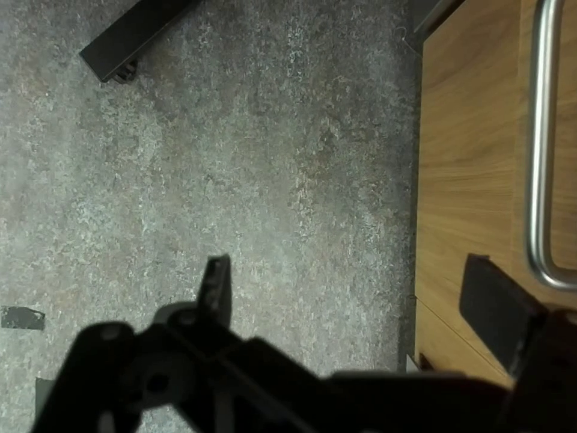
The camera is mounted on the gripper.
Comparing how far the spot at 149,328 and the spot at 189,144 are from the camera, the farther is the spot at 189,144.
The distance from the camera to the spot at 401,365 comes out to 93.2 centimeters.
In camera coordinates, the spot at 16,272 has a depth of 93.1 centimeters.
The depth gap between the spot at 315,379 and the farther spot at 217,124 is 81.8 centimeters.
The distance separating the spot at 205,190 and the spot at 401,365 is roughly 54.6 centimeters.
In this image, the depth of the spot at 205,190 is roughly 91.5 centimeters.
